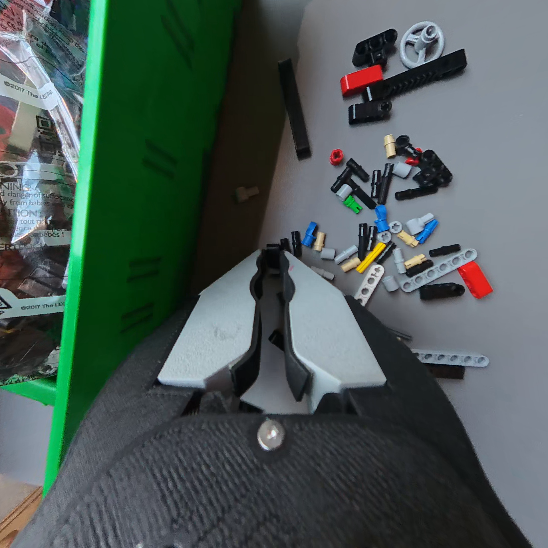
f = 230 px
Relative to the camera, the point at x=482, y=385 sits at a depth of 0.16 m.
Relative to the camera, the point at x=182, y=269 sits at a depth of 0.15 m.
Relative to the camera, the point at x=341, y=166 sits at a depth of 0.15 m.
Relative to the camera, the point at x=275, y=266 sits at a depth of 0.16 m.
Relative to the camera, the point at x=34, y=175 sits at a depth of 0.10 m.
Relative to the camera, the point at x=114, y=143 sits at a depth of 0.07 m.
